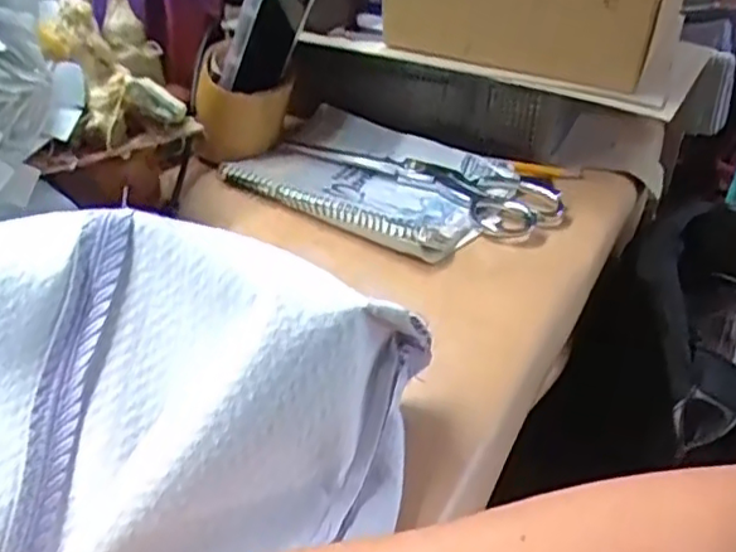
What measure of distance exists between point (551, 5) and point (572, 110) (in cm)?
8.7

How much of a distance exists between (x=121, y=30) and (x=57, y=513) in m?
0.394

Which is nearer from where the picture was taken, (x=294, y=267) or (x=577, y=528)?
(x=577, y=528)

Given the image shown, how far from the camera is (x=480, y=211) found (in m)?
0.552

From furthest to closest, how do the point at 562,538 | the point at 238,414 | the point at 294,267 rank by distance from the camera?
the point at 294,267 > the point at 238,414 > the point at 562,538

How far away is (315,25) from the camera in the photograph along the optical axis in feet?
2.130

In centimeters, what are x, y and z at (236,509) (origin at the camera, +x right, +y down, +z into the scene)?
(-5.3, 9.4, 29.3)

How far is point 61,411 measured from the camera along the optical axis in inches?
12.11

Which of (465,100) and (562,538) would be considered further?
(465,100)

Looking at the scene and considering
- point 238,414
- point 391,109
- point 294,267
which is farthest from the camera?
point 391,109

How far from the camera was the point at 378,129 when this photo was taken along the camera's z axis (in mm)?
638

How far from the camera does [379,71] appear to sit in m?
0.589

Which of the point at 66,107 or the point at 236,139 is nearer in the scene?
the point at 66,107

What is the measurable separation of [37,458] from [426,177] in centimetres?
36.7

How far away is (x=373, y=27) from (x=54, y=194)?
0.296 metres

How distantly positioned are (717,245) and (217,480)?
507mm

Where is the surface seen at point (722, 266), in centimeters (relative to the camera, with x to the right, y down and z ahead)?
(31.0, -0.8, 63.5)

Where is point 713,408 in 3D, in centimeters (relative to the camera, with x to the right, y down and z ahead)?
(25.5, 9.8, 53.6)

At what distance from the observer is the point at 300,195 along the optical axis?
53.8 cm

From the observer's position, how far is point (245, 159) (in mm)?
608

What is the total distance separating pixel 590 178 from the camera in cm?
61.7

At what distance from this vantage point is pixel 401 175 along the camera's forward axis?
22.95 inches

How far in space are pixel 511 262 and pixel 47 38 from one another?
337mm
